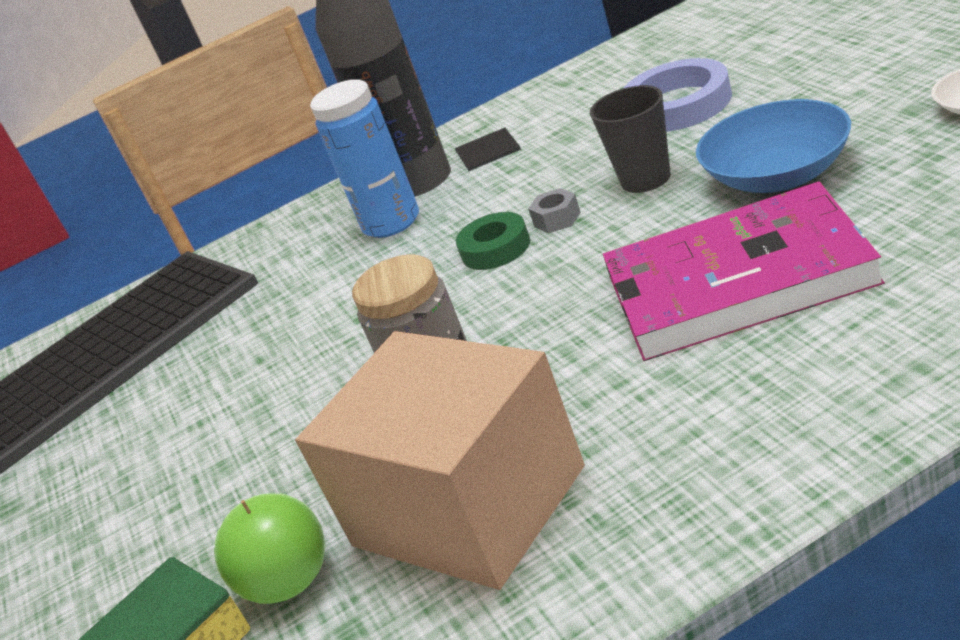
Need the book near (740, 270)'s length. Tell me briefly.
Roughly 18.3 centimeters at its longest.
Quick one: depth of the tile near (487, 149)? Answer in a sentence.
It's roughly 119.2 centimeters from the lens.
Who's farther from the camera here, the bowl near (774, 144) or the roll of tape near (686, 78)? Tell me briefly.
The roll of tape, I'd say.
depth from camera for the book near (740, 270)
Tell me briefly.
Around 84.2 centimeters.
